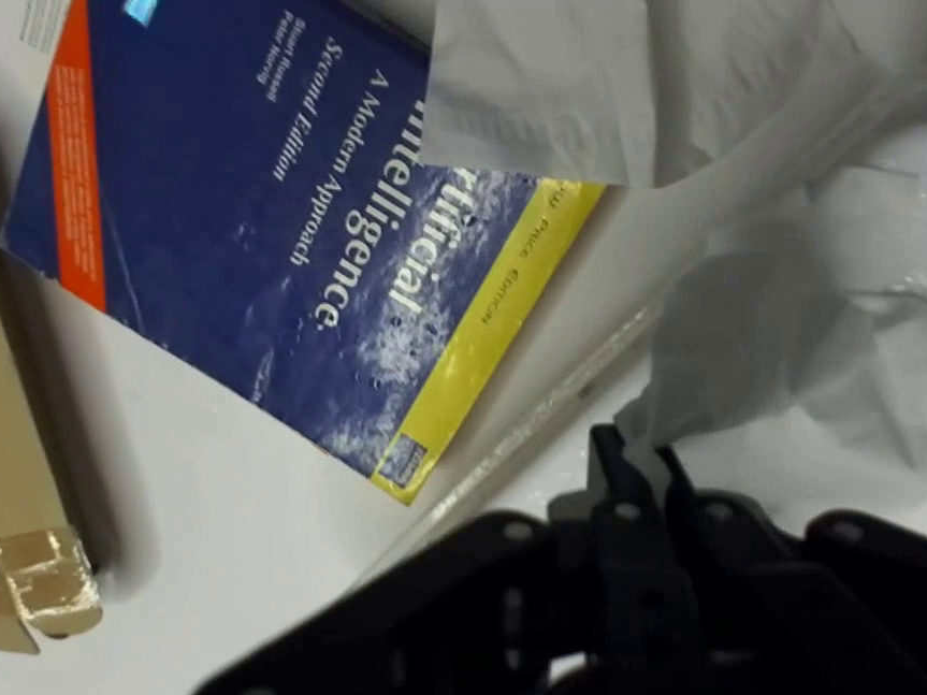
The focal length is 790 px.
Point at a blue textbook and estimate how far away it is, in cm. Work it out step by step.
Location: (233, 211)
Opposite edges: (57, 51), (511, 338)
Size in pixels = √((511 − 57)² + (338 − 51)²) = 537 px
Actual size ≈ 23.6 cm
Depth = focal length × actual size / size in pixels = 790 × 23.6 / 537 = 34.7 cm
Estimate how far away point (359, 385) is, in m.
0.365
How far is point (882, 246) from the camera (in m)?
0.224
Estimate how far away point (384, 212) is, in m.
0.339
